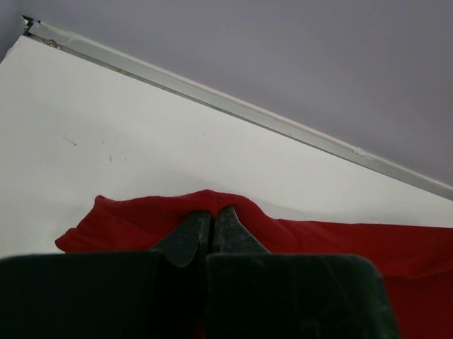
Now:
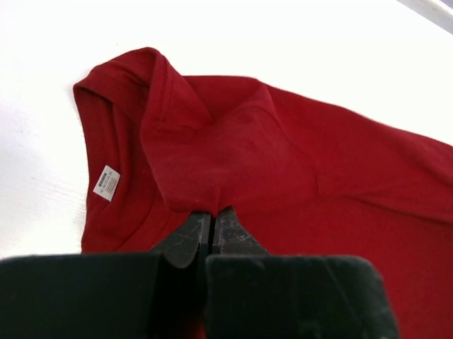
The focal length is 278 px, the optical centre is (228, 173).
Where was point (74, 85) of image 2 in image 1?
[61, 234]
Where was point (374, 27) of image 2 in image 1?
[286, 163]
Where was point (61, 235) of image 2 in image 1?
out of view
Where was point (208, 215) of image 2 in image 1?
on the gripper
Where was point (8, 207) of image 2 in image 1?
out of view
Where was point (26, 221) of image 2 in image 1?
out of view
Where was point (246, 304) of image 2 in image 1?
on the gripper
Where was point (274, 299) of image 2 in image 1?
on the gripper
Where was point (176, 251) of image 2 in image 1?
on the gripper
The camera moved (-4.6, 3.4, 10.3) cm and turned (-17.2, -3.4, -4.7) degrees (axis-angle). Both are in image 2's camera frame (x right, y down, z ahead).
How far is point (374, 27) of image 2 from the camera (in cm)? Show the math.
Same point in image 1: (286, 163)
Lens distortion: small
Corrected for the turn = (286, 163) rotated by (17.2, 3.4, 4.7) degrees = (312, 81)
Disparity in x = 312 − 374 = -62 px
Pixels from centre = 312 − 228 = 84 px
Depth = (focal length × move right − pixels from centre × move ahead) / disparity = (278 × (-4.6) − 84 × 10.3) / (-62) = (-1278.8 − 865.2) / (-62) = -2144 / (-62) = 34.6 cm
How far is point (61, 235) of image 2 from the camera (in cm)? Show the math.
Same point in image 1: out of view, so can't triangulate
Depth by eye ≈ 24.9 cm
